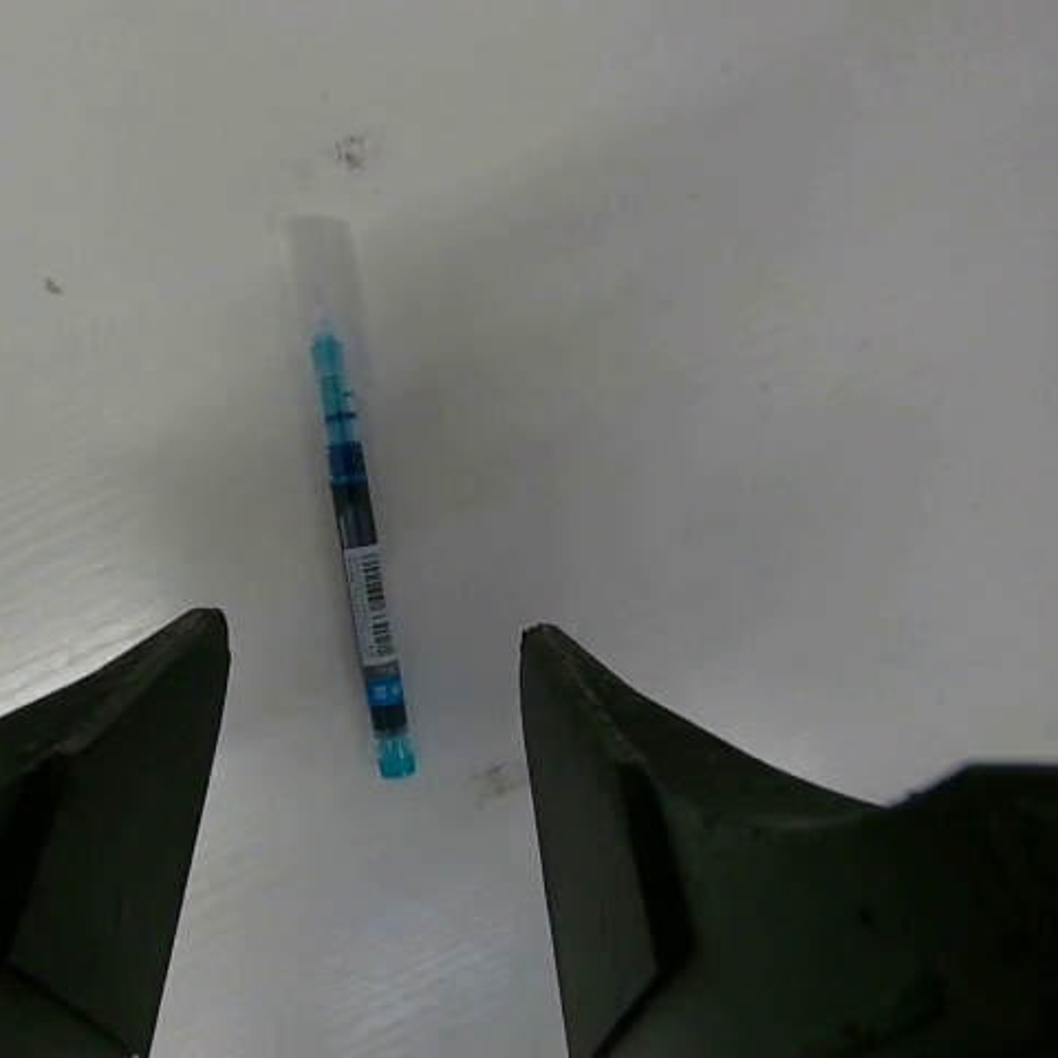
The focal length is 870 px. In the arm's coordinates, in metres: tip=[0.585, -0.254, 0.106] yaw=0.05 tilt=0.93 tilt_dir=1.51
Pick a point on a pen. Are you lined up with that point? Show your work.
Pen: at (355, 554)
Where the gripper would land if it went straight down: (341, 612)
Gap right in the picture ≈ 0.003 m
Gap up in the picture ≈ 0.015 m
Picture right, in the arm's axes = (cos(yaw), sin(yaw)) = (cos(0.05), sin(0.05)) = (0.999, 0.050)
Picture up, in the arm's axes = (-sin(yaw), cos(yaw)) = (-0.050, 0.999)
Move = gap right × picture right + gap up × picture up = 0.003 × (0.999, 0.050) + 0.015 × (-0.050, 0.999) = (0.002, 0.015) m
New position = tip + move = (0.585, -0.254) + (0.002, 0.015) = (0.587, -0.239) m
Distance to move = √(0.002² + 0.015²) = 0.015 m
Lined up (within 0.02 m)? 0.015 < 0.02, so yes
